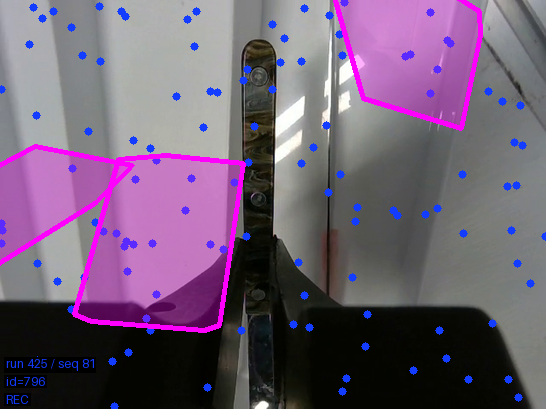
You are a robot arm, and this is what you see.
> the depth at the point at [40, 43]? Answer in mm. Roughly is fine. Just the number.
208
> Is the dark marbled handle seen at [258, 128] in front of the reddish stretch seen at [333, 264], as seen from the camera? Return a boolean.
true
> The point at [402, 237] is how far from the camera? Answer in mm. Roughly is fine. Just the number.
185
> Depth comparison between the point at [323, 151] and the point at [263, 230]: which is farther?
point at [323, 151]
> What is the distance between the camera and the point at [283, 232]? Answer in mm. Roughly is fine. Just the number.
202
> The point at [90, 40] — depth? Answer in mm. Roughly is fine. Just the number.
195
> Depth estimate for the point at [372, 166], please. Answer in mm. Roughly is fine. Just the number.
178
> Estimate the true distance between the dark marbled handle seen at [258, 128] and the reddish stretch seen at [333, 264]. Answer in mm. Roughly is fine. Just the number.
109
